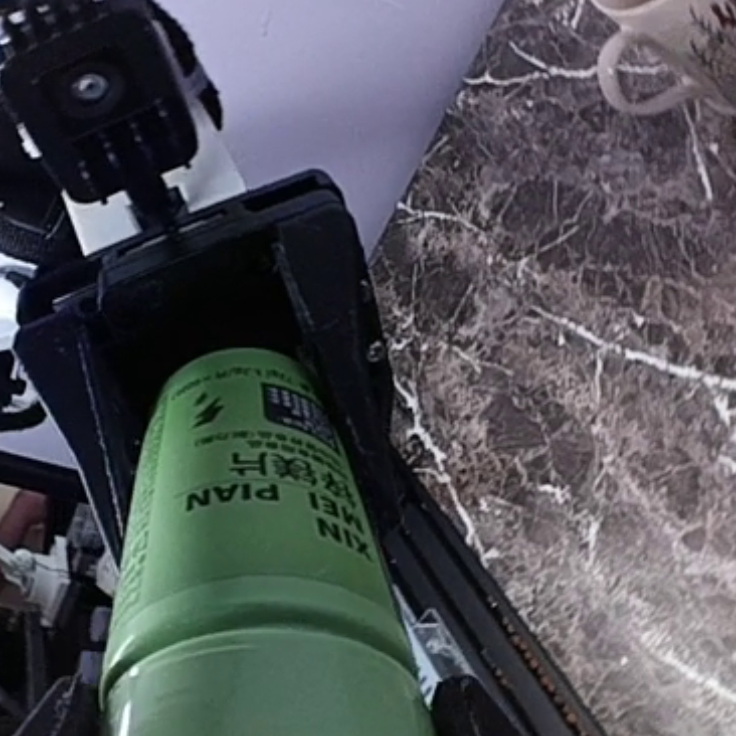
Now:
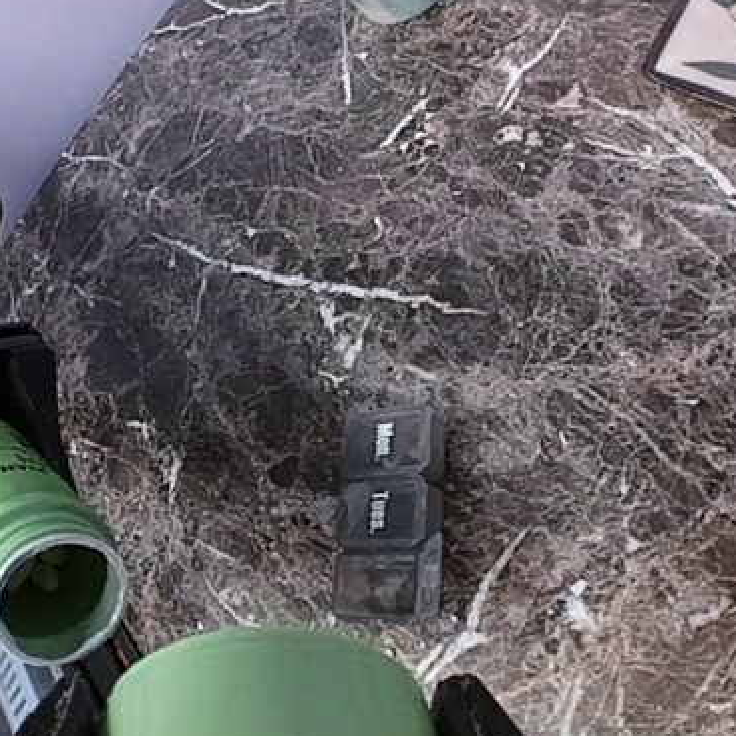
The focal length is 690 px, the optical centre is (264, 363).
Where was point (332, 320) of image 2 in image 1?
[727, 413]
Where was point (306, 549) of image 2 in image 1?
[715, 602]
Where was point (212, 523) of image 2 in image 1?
[632, 578]
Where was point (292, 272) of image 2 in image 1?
[685, 364]
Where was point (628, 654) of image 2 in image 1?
out of view
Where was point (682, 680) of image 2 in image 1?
out of view
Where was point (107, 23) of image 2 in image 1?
[418, 73]
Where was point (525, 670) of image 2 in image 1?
out of view
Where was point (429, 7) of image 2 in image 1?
out of view
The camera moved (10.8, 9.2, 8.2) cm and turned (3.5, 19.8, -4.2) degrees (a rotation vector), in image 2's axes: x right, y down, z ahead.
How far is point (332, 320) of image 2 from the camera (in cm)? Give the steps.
Match in image 1: (727, 413)
Lens distortion: too large to triangulate
Depth by eye ≈ 34.6 cm
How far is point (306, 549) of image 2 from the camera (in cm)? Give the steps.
Match in image 1: (715, 602)
Lens distortion: too large to triangulate
Depth by eye ≈ 30.3 cm
